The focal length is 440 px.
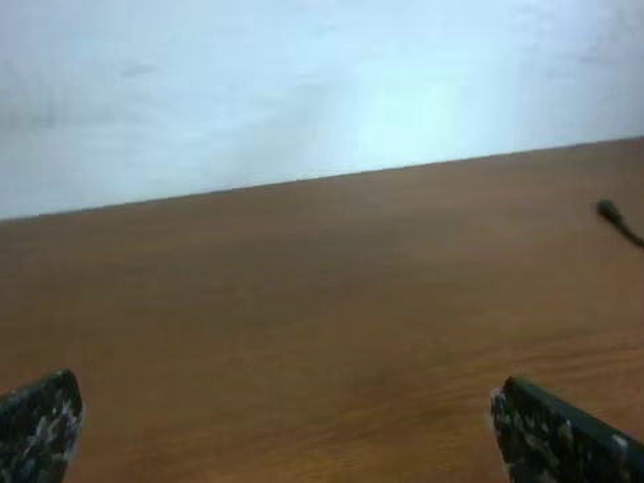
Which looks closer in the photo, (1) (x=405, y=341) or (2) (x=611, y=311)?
(1) (x=405, y=341)

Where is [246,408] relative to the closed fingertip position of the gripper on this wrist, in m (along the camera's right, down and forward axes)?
(-0.046, 0.082, 0.203)

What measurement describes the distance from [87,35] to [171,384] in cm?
42.4

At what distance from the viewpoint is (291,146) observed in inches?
24.50

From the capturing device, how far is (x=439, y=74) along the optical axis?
2.051ft

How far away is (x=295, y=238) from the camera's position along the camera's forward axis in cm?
49.9

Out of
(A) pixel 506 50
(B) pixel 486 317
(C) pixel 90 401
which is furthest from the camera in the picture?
(A) pixel 506 50

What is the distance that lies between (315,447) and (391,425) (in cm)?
5.1

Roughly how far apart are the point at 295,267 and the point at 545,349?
232 millimetres

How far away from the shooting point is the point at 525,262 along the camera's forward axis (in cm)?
44.6

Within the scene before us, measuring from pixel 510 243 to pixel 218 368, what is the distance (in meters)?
0.33

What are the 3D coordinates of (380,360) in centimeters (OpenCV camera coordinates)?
(4.4, 9.1, 33.5)

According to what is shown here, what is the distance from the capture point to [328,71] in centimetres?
58.4

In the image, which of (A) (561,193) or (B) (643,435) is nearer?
(B) (643,435)

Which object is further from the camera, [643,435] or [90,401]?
[90,401]

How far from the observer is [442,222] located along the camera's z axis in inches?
20.65

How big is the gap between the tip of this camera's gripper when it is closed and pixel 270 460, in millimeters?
199

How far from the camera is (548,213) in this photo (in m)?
0.53

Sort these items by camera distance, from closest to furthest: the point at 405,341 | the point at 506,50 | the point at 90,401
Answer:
the point at 90,401, the point at 405,341, the point at 506,50

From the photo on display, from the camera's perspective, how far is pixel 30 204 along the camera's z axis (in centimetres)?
56.8

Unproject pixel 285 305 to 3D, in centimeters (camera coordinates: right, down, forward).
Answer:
(-3.4, 5.8, 39.4)

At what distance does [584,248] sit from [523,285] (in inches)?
4.16

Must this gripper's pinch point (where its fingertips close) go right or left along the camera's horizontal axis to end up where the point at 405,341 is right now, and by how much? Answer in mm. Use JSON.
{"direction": "right", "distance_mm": 73}

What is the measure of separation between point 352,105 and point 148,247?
336mm

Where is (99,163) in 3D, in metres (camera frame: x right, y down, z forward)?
(-0.298, -0.105, 0.566)

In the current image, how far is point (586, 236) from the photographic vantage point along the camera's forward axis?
1.590 ft

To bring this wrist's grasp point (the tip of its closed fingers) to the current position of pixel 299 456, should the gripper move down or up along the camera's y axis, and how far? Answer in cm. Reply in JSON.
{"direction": "down", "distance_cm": 9.8}
